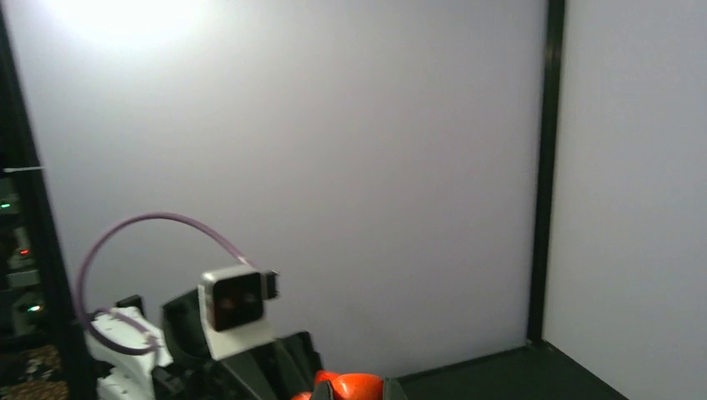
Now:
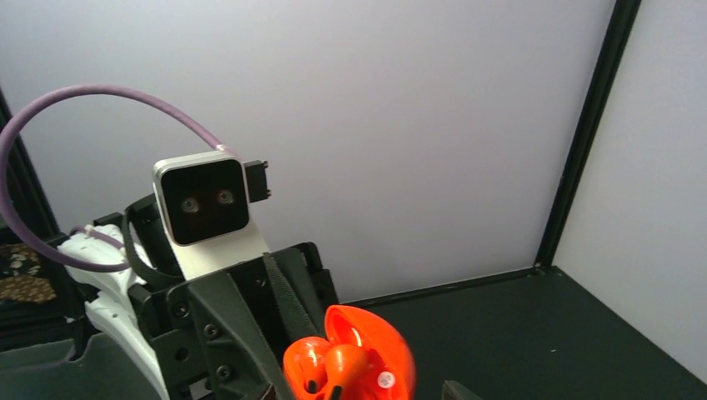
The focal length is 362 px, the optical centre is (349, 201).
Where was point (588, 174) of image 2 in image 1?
[555, 249]
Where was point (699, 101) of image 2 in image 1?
[620, 182]
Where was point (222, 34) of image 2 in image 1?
[226, 159]
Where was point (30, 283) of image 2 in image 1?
[42, 387]
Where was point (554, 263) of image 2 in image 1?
[543, 338]
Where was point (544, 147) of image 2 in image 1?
[510, 229]
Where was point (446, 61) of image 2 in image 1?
[409, 164]
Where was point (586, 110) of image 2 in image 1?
[540, 194]
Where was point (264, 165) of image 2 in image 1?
moved
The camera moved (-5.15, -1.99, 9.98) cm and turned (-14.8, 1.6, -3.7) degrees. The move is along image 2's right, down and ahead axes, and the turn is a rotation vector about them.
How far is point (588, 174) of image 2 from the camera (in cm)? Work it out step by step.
In image 1: (555, 249)
Lens distortion: small
Corrected for the turn = (555, 249) rotated by (14.8, -1.6, 3.7) degrees = (540, 168)
Disparity in x = 540 − 588 = -48 px
Pixels from centre = 540 − 349 = 191 px
Depth = (focal length × move right − pixels from centre × move ahead) / disparity = (362 × (-5.15) − 191 × 9.98) / (-48) = (-1864.3 − 1906.18) / (-48) = -3770.48 / (-48) = 78.6 cm
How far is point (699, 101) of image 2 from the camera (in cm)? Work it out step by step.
In image 1: (620, 182)
Lens distortion: small
Corrected for the turn = (620, 182) rotated by (14.8, -1.6, 3.7) degrees = (619, 104)
Disparity in x = 619 − 699 = -80 px
Pixels from centre = 619 − 349 = 270 px
Depth = (focal length × move right − pixels from centre × move ahead) / disparity = (362 × (-5.15) − 270 × 9.98) / (-80) = (-1864.3 − 2694.6) / (-80) = -4558.9 / (-80) = 57.0 cm
